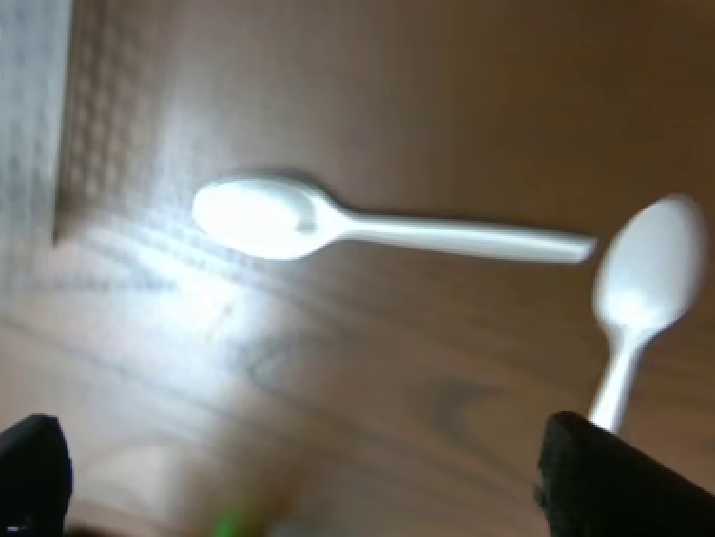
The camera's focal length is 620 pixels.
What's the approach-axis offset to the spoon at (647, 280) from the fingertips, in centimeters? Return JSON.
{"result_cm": 15.8}

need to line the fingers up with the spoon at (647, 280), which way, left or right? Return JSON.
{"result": "right"}

